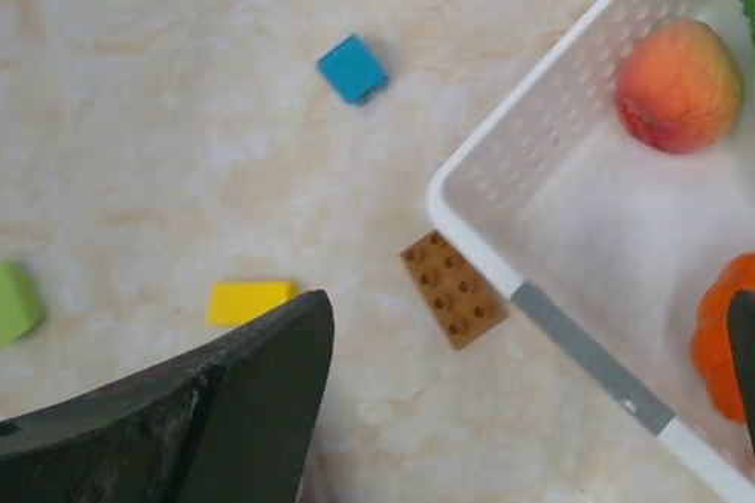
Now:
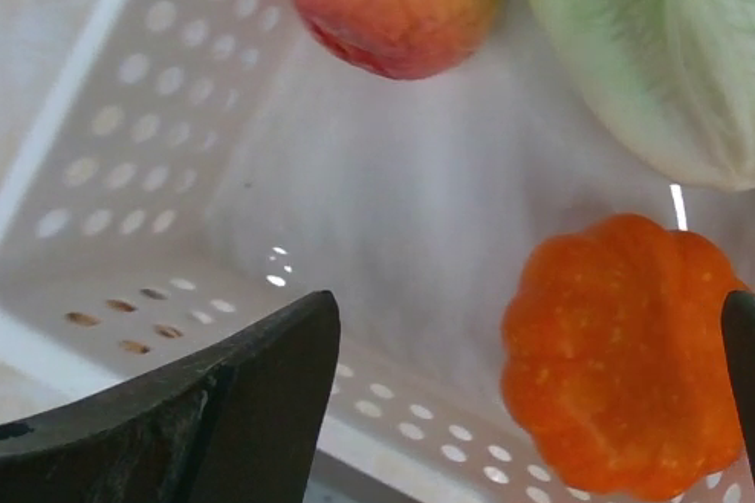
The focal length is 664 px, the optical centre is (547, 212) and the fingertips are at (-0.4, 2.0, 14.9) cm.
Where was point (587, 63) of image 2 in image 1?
out of view
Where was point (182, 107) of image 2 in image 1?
[541, 137]
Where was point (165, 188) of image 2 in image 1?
[513, 184]
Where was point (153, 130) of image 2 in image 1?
[526, 143]
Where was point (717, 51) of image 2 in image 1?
out of view
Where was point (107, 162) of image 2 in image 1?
[504, 151]
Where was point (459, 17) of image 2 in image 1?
[713, 112]
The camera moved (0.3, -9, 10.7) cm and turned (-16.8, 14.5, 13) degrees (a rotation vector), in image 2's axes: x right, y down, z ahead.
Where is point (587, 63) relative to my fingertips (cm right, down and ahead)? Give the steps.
Match in image 1: out of view, so can't triangulate
Estimated depth ≈ 18.5 cm
Right of the camera = (x − centre x) × depth ÷ focal length = (587 − 547) × 18.5 ÷ 664 = 1.1 cm
Down from the camera = (y − centre y) × depth ÷ focal length = (63 − 212) × 18.5 ÷ 664 = -4.2 cm
Offset = (right, down, depth) − fingertips = (1.1, -4.2, 18.5) − (-0.4, 2.0, 14.9) = (1.5, -6.2, 3.6) cm
Would closing now pinch that exact spot? no
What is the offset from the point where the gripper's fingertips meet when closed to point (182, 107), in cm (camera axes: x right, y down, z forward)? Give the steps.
Match in image 1: (541, 137)
Lens distortion: small
Without the rotation = (541, 137) rotated by (16.8, -14.5, -13) degrees = (318, -56)
Parallax in y = -56 − 107 = -163 px
Pixels from centre = -56 − 212 = -268 px
Depth = (focal length × move down − pixels from centre × move ahead) ÷ parallax = (664 × (-9) − (-268) × 10.7) ÷ (-163) = (-5976 − (-2867.6)) ÷ (-163) = -3108.4 ÷ (-163) = 19.1 cm
Right of the camera = (x − centre x) × depth ÷ focal length = (182 − 547) × 19.1 ÷ 664 = -10.5 cm
Down from the camera = (y − centre y) × depth ÷ focal length = (107 − 212) × 19.1 ÷ 664 = -3.0 cm
Offset = (right, down, depth) − fingertips = (-10.5, -3.0, 19.1) − (-0.4, 2.0, 14.9) = (-10.1, -5.0, 4.2) cm
Would closing now pinch that exact spot? no
